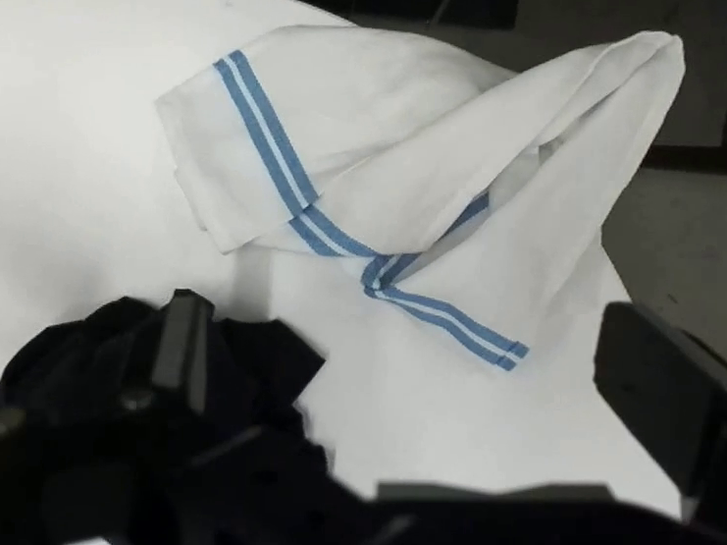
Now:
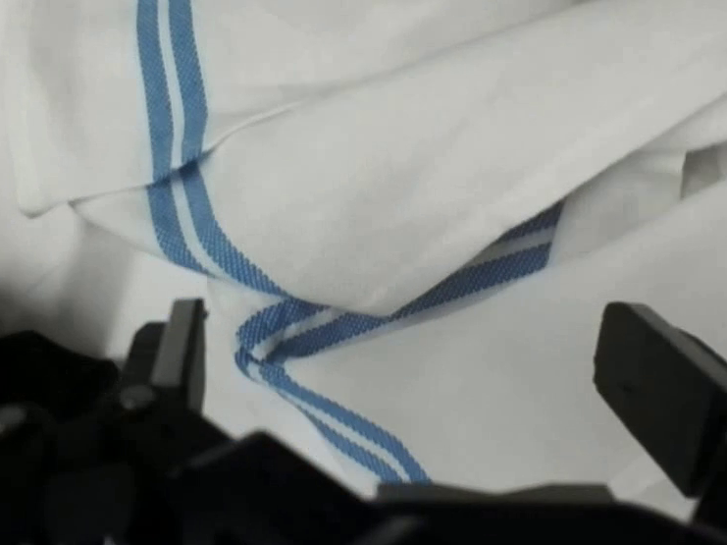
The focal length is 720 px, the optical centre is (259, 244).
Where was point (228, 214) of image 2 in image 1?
[345, 223]
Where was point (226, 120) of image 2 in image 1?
[322, 176]
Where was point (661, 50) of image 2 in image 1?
[522, 107]
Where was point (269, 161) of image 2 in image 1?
[358, 193]
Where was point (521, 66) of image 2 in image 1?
[465, 124]
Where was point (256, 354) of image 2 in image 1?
[374, 286]
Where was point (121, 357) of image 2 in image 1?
[274, 318]
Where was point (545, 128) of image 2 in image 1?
[481, 149]
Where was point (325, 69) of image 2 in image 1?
[362, 138]
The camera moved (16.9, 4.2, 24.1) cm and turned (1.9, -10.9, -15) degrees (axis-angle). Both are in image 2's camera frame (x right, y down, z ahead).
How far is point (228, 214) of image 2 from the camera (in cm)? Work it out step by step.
Same point in image 1: (345, 223)
Lens distortion: small
Without the rotation = (345, 223) rotated by (-1.9, 10.9, 15) degrees = (487, 289)
Shift in x = 487 - 228 = 259 px
Pixels from centre = 487 - 259 = 228 px
Depth = (focal length * move right - pixels from centre * move ahead) / shift = (720 * 16.9 - 228 * 24.1) / 259 = (12168 - 5494.8) / 259 = 6673.2 / 259 = 25.8 cm
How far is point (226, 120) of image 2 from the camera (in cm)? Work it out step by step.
Same point in image 1: (322, 176)
Lens distortion: small
Without the rotation = (322, 176) rotated by (-1.9, 10.9, 15) degrees = (475, 235)
Shift in x = 475 - 226 = 249 px
Pixels from centre = 475 - 259 = 216 px
Depth = (focal length * move right - pixels from centre * move ahead) / shift = (720 * 16.9 - 216 * 24.1) / 249 = (12168 - 5205.6) / 249 = 6962.4 / 249 = 28.0 cm
